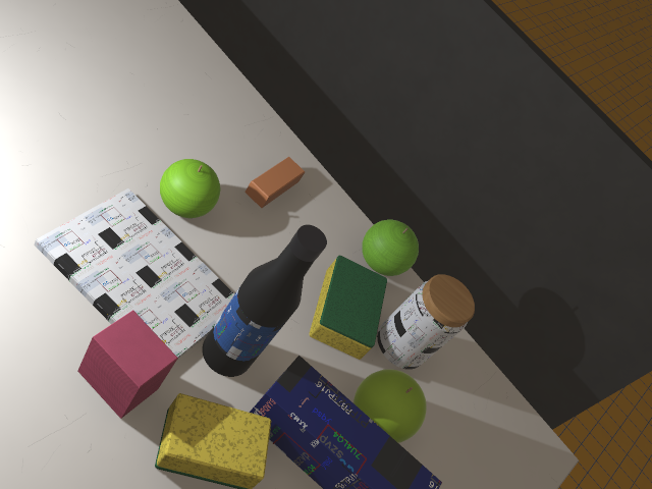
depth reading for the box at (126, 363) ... 0.70m
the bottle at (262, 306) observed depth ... 0.73m
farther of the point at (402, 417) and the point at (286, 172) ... the point at (286, 172)
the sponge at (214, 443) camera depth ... 0.73m
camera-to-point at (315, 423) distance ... 0.77m
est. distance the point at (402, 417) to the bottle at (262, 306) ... 0.21m
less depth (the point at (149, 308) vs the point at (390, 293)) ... the point at (149, 308)
